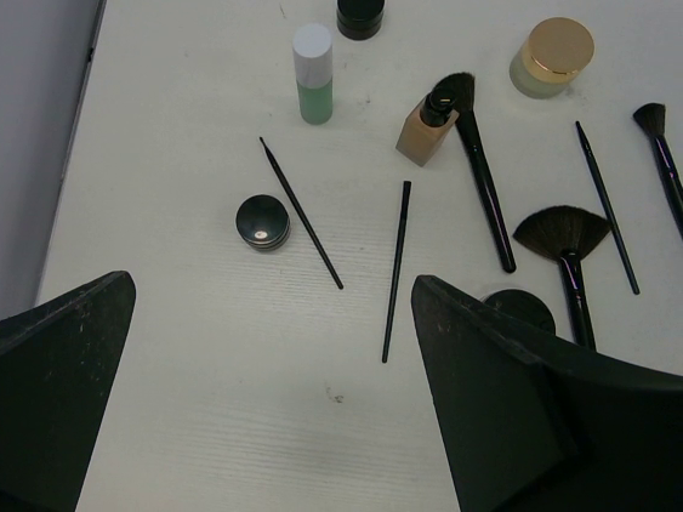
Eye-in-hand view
[request] Pulling a blind down over this picture from the top, which disappears first: the black brush near 563,233 or the thin brush near 649,117?
[reply] the thin brush
[request] Suppose the thin brush near 649,117 gets flicked horizontally so it leaves the picture as soon as possible. Does it go left or right?
[reply] right
[request] To get the black brush near 563,233 centred in the shot as soon as possible, should the camera turn left or right?
[reply] right
[request] Which horizontal direction in the image must a gripper holding the tan bottle near 428,124 go to deliver it to the black brush near 563,233, left or right?
[reply] right
[request] With a barrier placed midway between the tan bottle near 428,124 and the thin brush near 649,117, which side of it in the image, left or right, would the arm reach to grab the tan bottle near 428,124?
[reply] left
